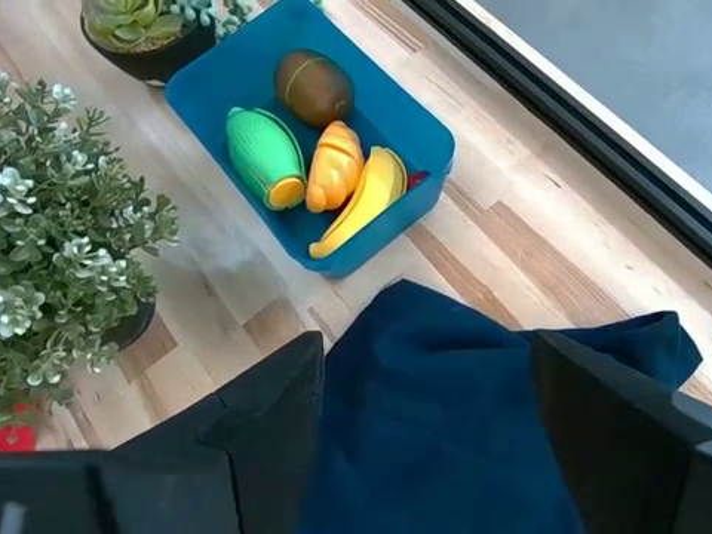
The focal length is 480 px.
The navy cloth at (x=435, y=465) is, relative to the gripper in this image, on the right.
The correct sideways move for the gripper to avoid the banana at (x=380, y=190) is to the right.
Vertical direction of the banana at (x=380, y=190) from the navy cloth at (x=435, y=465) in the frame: up
